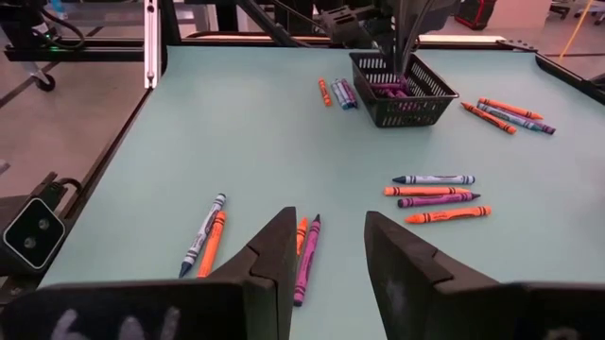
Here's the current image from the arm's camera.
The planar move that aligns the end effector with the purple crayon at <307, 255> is 1 cm to the left and 10 cm down.
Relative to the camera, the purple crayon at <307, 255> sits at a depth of 25 cm.
